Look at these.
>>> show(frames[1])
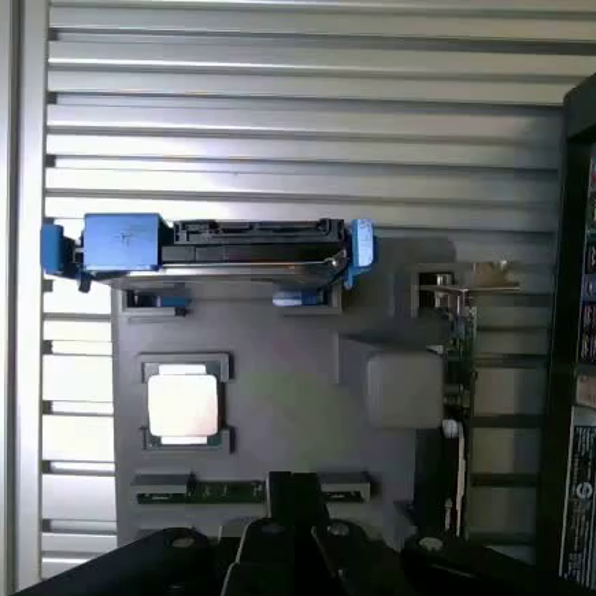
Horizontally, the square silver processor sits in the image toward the left.
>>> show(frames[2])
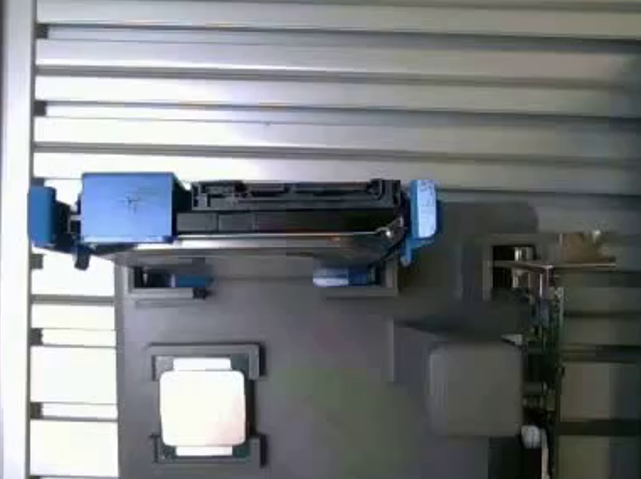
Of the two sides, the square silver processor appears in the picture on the left.
